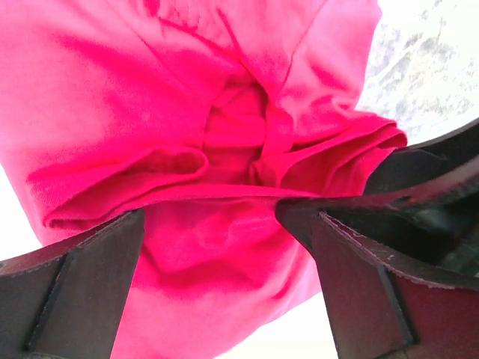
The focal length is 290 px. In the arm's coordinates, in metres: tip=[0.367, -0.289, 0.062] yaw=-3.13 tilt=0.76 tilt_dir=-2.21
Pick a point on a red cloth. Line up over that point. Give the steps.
Red cloth: at (193, 111)
Where the gripper would land: (207, 200)
Offset right in the picture: about -0.005 m
Offset up in the picture: about 0.051 m
Picture right, in the arm's axes = (cos(yaw), sin(yaw)) = (cos(-3.13), sin(-3.13)) = (-1.000, -0.012)
Picture up, in the arm's axes = (-sin(yaw), cos(yaw)) = (0.012, -1.000)
Move = offset right * picture right + offset up * picture up = -0.005 * (-1.000, -0.012) + 0.051 * (0.012, -1.000) = (0.006, -0.051) m
Goal = tip + move = (0.367, -0.289) + (0.006, -0.051) = (0.373, -0.340) m
Length of the move = sqrt(0.006^2 + (-0.051)^2) = 0.051 m
Lined up to begin with (within 0.02 m)? 0.051 >= 0.02, so no
